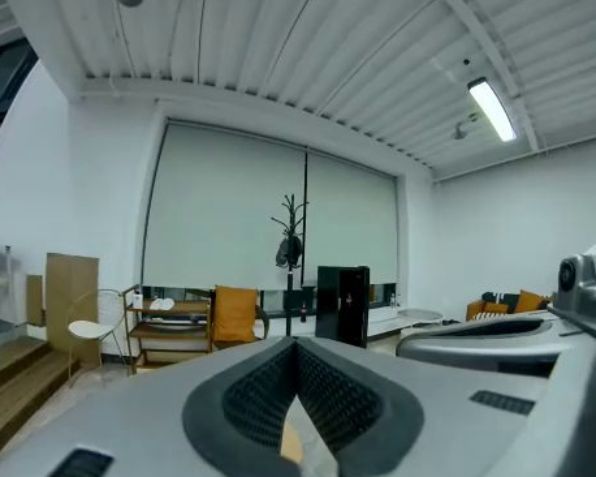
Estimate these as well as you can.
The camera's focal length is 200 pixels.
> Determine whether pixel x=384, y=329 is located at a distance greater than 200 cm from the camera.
Yes
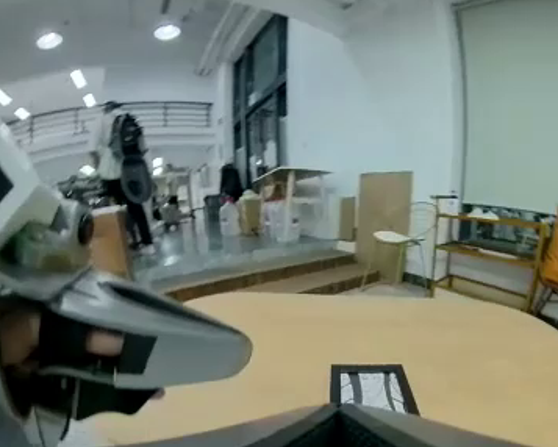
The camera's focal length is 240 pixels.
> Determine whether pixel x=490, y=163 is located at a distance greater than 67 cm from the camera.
Yes
